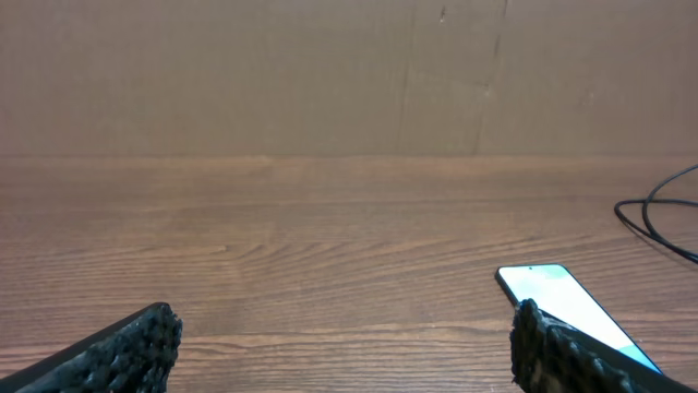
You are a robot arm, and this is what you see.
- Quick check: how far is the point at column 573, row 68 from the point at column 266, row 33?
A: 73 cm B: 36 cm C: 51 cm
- C: 51 cm
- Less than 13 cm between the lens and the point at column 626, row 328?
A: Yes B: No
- B: No
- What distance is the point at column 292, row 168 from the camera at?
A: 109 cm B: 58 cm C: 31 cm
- B: 58 cm
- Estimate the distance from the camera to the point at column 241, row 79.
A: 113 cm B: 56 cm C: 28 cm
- B: 56 cm
